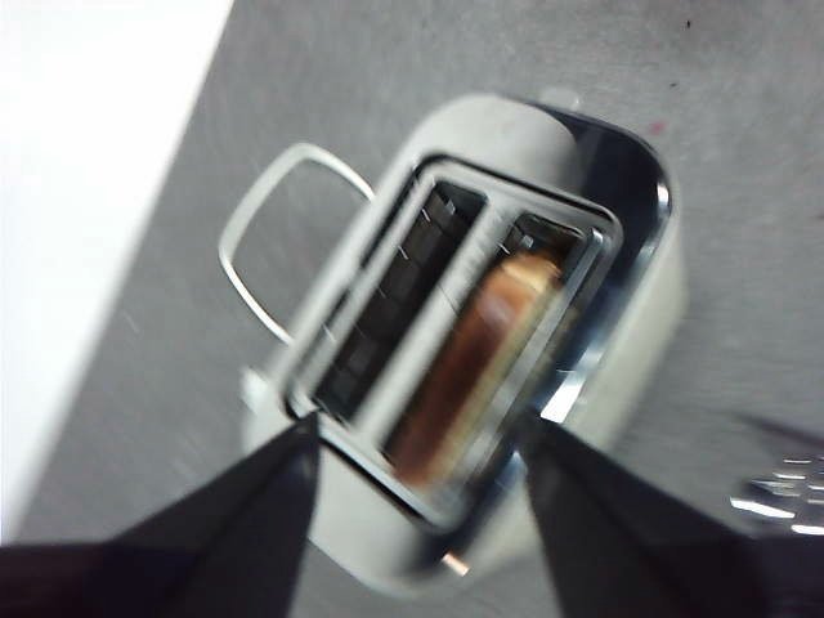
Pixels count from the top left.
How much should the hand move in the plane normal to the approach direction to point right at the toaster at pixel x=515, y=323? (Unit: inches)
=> 1.6 inches to the right, then 1.0 inches down
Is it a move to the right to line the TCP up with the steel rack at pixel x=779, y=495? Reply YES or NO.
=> YES
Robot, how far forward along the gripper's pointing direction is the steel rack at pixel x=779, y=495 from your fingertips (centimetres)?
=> 19.5 centimetres
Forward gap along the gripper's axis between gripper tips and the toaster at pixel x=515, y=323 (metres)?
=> 0.133 metres
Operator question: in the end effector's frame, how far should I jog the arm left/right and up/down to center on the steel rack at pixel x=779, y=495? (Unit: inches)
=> 8.7 inches to the right, then 6.4 inches down
